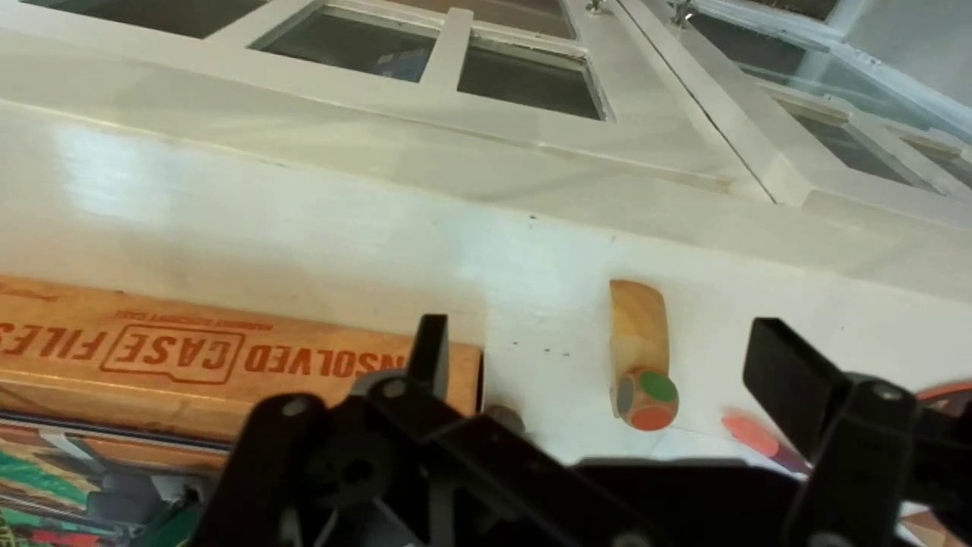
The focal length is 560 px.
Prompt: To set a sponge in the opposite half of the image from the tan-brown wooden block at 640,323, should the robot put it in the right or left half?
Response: left

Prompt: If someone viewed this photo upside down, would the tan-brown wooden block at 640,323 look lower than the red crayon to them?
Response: yes

